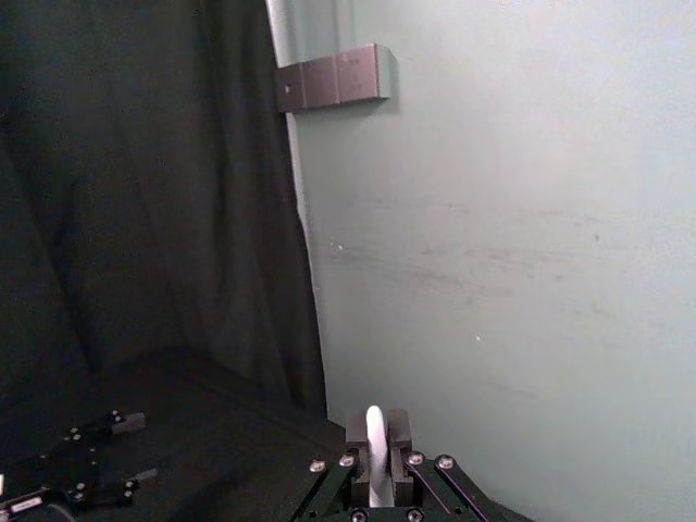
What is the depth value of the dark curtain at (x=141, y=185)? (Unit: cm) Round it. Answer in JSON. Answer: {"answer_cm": 84}
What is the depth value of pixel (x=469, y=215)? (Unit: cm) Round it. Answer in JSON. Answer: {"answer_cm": 74}
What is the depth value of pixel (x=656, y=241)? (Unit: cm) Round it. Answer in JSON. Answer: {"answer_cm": 58}
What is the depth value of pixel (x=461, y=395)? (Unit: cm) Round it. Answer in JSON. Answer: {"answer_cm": 86}
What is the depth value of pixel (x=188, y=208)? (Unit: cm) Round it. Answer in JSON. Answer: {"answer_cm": 90}
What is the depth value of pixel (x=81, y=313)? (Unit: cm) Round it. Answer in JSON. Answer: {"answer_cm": 83}
